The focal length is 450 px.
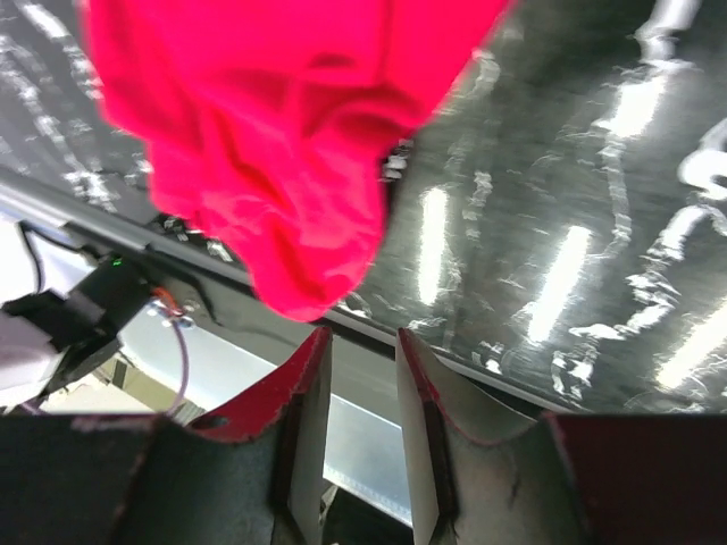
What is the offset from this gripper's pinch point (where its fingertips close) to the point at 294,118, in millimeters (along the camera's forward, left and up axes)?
(32, 28, 84)

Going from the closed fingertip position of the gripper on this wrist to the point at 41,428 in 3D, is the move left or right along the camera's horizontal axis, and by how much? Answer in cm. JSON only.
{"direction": "left", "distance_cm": 2.3}

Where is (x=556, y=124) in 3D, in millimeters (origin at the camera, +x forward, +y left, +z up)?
(159, -68, 55)

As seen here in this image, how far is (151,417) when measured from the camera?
0.113 ft

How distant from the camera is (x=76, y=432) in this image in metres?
0.034

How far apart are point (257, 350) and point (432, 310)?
266 mm

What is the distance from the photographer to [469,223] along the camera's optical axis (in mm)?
214

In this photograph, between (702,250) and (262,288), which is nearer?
(702,250)

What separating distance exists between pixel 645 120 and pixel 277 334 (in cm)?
34.9

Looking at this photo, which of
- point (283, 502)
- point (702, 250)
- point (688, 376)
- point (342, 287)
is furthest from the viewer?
point (342, 287)

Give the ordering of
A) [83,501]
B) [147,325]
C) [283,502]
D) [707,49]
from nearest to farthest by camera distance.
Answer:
[83,501]
[283,502]
[707,49]
[147,325]

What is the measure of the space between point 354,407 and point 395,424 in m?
0.048

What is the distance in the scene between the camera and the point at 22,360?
0.349 metres

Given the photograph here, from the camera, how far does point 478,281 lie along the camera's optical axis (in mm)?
240

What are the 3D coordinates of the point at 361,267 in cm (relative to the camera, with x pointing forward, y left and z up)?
(26.6, 0.4, 0.6)

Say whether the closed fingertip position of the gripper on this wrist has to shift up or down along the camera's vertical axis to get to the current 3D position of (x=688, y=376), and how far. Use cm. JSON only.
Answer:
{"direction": "down", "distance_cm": 2.9}

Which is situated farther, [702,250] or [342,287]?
[342,287]

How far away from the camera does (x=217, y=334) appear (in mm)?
512

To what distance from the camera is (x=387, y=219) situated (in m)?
0.241

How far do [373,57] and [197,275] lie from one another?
31.6 cm

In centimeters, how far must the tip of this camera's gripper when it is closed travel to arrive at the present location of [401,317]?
15.6

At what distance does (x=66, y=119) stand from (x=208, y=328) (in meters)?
0.259

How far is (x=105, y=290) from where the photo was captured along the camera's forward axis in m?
0.437

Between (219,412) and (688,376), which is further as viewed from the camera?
(688,376)

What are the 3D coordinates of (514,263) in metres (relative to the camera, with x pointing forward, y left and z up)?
(0.219, -0.072, 0.007)

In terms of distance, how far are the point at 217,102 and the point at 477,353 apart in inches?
8.31

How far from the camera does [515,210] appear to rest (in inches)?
7.69
